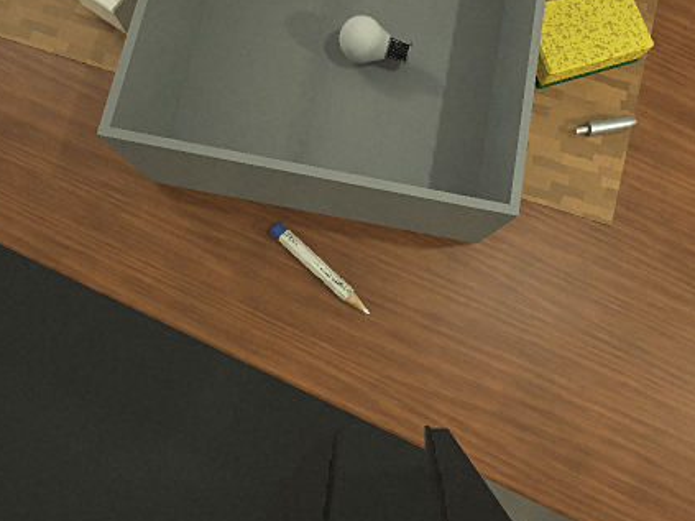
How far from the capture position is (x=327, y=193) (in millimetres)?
314

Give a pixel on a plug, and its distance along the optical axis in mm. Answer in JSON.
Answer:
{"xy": [605, 125], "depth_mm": 375}

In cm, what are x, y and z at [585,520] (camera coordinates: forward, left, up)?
(34.5, -16.4, -17.8)

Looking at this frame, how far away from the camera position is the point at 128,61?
29.4 cm

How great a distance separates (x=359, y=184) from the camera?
11.26 inches

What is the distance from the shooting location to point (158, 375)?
93.9cm

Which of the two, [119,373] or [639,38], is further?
[119,373]

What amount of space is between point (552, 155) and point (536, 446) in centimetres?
21.5

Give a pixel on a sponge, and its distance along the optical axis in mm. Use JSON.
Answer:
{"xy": [590, 35], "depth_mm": 371}

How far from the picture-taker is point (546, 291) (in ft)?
1.208

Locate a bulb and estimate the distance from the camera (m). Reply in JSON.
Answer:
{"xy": [370, 41], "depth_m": 0.359}

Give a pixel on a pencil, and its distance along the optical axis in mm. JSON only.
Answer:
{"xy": [316, 265], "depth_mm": 357}

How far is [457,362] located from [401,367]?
0.040m

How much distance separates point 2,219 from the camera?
368mm

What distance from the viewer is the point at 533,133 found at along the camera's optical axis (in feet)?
1.264

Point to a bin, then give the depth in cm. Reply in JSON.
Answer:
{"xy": [301, 99], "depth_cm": 38.2}

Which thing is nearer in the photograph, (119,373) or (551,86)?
(551,86)

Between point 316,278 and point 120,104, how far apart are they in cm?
16.5

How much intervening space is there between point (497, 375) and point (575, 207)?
14.1 centimetres

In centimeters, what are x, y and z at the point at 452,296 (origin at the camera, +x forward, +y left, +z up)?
(36.6, -7.7, -2.6)

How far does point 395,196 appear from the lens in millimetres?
294
